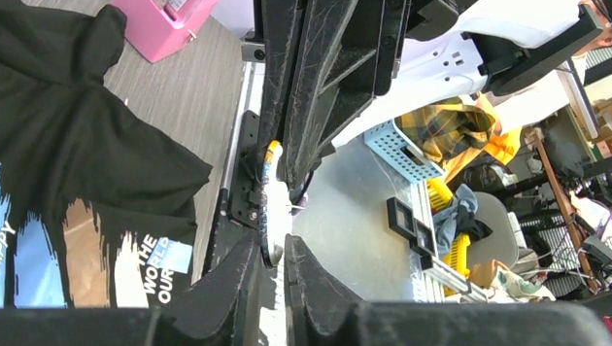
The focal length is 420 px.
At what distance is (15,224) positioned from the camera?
350 mm

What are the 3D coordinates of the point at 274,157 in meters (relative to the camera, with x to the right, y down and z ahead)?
(-0.011, -0.005, 0.139)

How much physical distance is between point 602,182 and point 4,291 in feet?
14.36

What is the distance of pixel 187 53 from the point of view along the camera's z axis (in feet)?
2.07

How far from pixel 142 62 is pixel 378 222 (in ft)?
1.71

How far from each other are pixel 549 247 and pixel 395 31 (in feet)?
11.84

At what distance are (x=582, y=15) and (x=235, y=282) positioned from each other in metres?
0.47

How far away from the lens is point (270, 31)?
15.3cm

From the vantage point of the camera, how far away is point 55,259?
0.35m

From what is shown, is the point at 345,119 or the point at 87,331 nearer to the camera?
the point at 87,331

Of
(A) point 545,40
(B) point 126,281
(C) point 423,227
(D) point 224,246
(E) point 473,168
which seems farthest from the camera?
(E) point 473,168

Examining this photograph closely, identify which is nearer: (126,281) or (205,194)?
(126,281)

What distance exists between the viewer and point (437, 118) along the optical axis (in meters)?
0.89

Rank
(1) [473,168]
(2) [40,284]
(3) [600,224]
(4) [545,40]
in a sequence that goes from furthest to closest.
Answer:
(1) [473,168], (3) [600,224], (4) [545,40], (2) [40,284]

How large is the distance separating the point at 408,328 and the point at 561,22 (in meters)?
0.48

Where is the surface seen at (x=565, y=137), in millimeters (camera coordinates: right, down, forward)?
(1788, -243, 3012)

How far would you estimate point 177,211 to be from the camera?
1.558ft

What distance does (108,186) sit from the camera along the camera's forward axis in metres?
0.42

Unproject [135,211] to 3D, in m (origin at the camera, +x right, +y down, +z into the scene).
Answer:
(-0.175, 0.039, 0.418)

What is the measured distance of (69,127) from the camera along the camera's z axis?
0.41 meters

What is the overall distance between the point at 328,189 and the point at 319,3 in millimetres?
615

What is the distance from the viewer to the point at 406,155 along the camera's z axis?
0.93m

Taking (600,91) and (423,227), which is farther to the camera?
(600,91)
